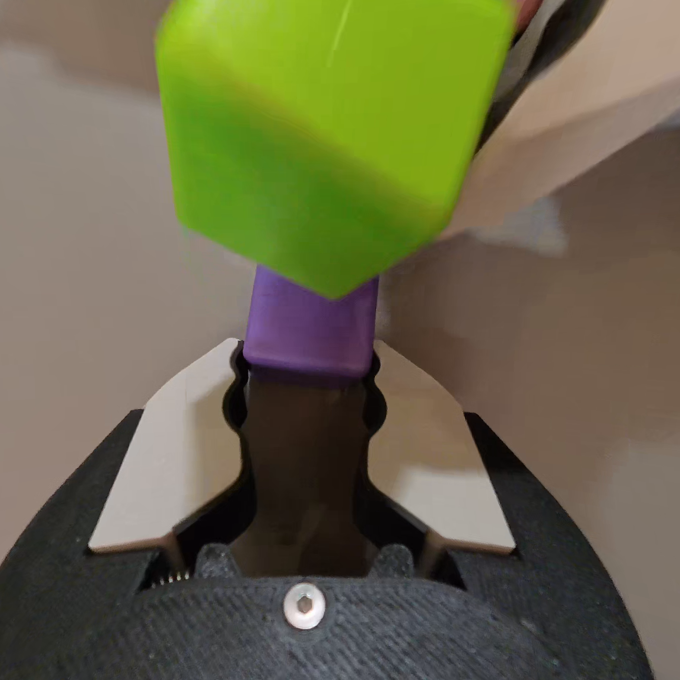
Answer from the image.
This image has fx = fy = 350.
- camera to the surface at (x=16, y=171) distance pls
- ~14.9 cm
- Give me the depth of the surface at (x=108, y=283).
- ~14.3 cm
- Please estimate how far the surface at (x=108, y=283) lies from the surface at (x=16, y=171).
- ~6.7 cm
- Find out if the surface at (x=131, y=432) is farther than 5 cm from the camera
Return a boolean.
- True
